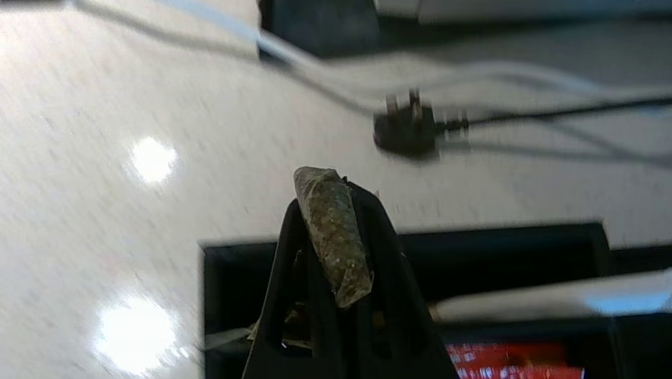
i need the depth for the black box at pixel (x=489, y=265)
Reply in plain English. Estimated at 21.2 cm.
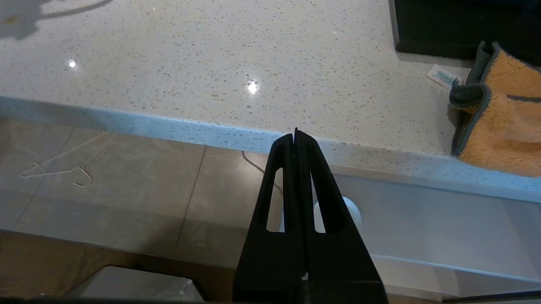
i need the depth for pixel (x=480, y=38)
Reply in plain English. Estimated at 31.3 cm.
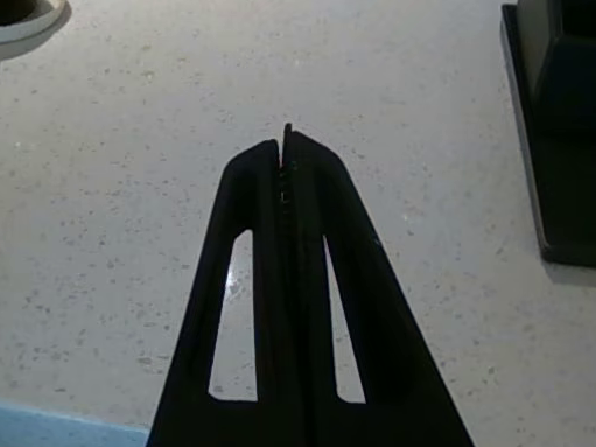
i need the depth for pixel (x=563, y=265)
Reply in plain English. Estimated at 38.5 cm.
